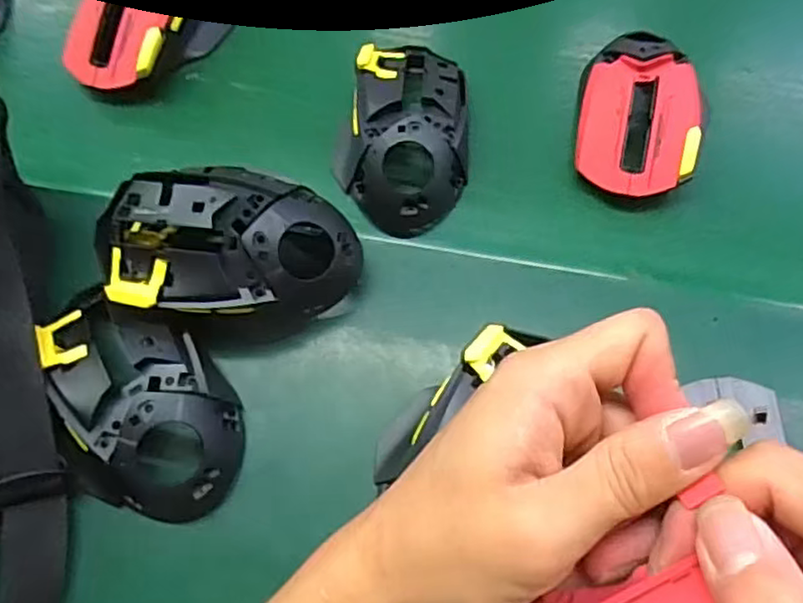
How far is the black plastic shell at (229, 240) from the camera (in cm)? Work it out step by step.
Edges: (101, 216), (357, 283)
Physical size ≈ 12.5 cm
Size in the image = √((357 - 101)² + (283 - 216)²) = 265 px
Focal length ≈ 670 px
Depth = focal length · physical size / size in the image = 670 · 12.5 / 265 = 31.6 cm
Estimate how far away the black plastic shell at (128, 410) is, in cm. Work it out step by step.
Edges: (142, 313), (142, 515)
Physical size ≈ 9.0 cm
Size in the image = 515 - 313 = 202 px
Depth = focal length · physical size / size in the image = 670 · 9.0 / 202 = 29.9 cm
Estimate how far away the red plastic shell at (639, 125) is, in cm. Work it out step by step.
Edges: (640, 30), (640, 198)
Physical size ≈ 9.3 cm
Size in the image = 198 - 30 = 168 px
Depth = focal length · physical size / size in the image = 670 · 9.3 / 168 = 37.1 cm
